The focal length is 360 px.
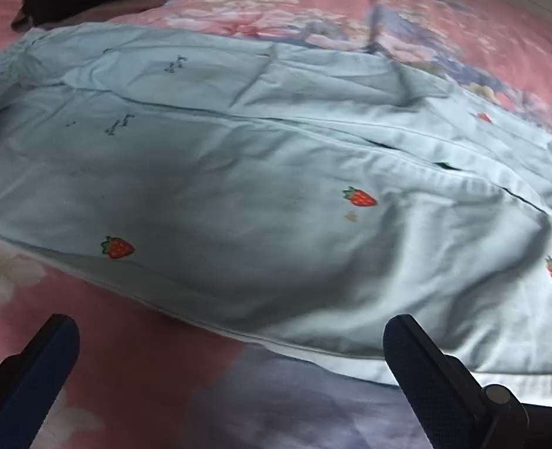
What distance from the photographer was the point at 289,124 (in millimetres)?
230

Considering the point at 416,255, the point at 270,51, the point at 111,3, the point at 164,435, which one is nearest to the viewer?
the point at 164,435

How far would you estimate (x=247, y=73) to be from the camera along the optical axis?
0.816ft

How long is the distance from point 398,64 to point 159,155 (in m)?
0.221

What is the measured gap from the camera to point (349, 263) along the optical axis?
0.580 feet

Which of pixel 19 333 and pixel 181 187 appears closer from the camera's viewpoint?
pixel 19 333

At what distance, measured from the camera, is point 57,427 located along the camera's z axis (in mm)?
126

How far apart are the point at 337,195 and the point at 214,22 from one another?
24.1 centimetres

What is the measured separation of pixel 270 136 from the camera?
224mm

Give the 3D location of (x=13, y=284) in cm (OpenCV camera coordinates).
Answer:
(-14.5, 3.6, 16.2)

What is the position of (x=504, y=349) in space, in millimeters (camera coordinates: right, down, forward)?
(122, 65, 154)

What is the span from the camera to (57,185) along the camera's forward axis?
0.198 m

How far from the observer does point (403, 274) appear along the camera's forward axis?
17.7 centimetres

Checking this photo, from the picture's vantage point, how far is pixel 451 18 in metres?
0.351

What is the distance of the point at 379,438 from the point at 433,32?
0.376 meters

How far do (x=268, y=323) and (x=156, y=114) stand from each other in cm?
16.5

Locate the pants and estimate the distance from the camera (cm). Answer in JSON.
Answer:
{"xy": [264, 198], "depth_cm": 19.8}

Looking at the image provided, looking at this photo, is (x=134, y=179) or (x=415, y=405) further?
(x=134, y=179)
